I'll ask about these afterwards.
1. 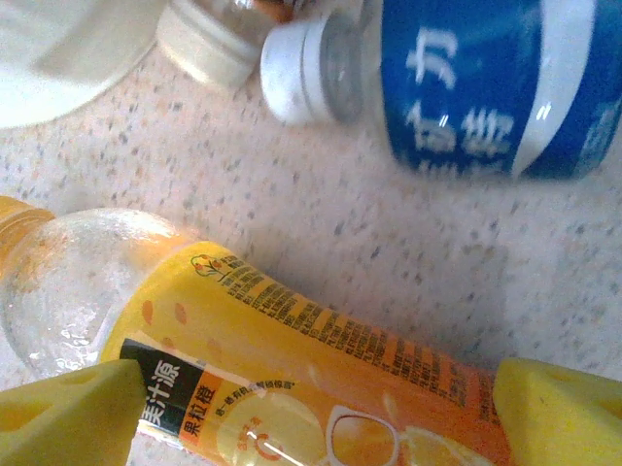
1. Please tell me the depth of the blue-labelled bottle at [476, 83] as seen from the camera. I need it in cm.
Close to 7.5cm.
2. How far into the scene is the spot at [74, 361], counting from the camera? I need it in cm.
10.4cm, roughly.
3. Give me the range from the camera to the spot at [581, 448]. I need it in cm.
6.5cm or so.
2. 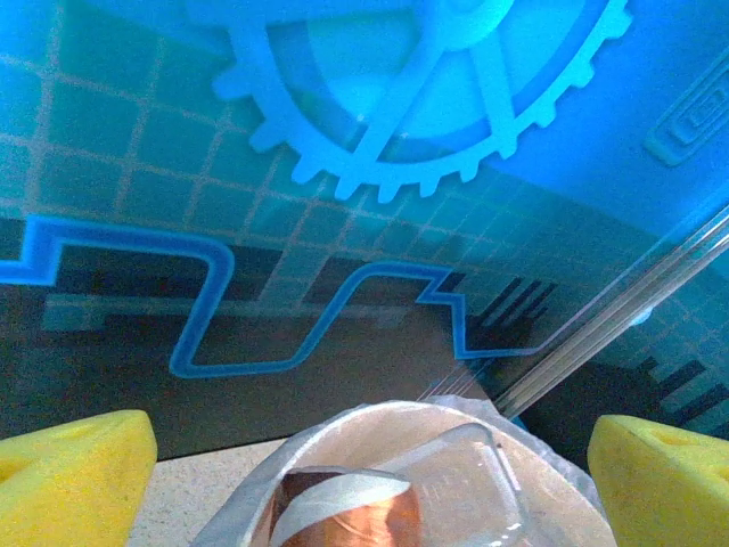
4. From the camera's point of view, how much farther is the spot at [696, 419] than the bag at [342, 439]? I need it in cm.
About 41.0cm further away.
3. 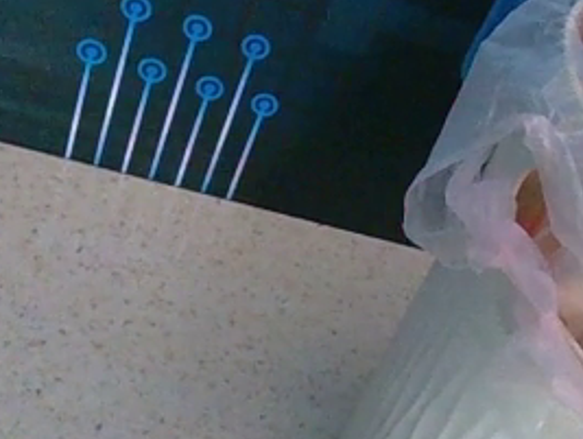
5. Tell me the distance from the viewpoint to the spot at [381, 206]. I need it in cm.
Its depth is about 64.0cm.
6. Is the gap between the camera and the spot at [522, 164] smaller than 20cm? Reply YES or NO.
NO
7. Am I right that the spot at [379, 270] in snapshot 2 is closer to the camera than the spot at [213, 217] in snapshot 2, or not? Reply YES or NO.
NO
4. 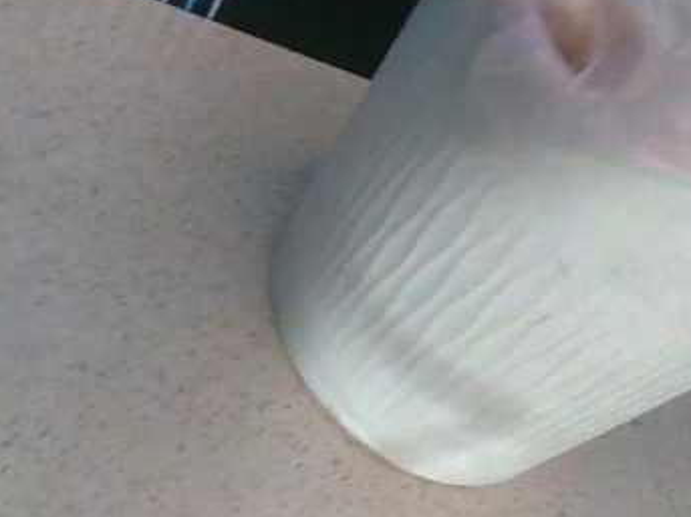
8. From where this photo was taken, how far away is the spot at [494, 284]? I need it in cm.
That's 33.1cm.
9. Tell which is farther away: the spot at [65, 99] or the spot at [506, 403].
The spot at [65, 99] is the farther one.
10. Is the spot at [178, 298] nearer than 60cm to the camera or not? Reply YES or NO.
YES
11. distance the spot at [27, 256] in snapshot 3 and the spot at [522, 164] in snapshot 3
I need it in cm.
The distance is about 36.4cm.
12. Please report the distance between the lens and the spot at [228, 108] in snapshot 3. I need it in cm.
Approximately 58.2cm.
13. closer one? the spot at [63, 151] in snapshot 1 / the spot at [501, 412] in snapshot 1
The spot at [501, 412] in snapshot 1 is nearer.
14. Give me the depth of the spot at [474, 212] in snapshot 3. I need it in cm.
27.8cm, roughly.
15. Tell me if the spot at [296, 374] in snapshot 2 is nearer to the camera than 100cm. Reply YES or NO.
YES
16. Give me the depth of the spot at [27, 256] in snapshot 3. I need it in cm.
53.6cm.
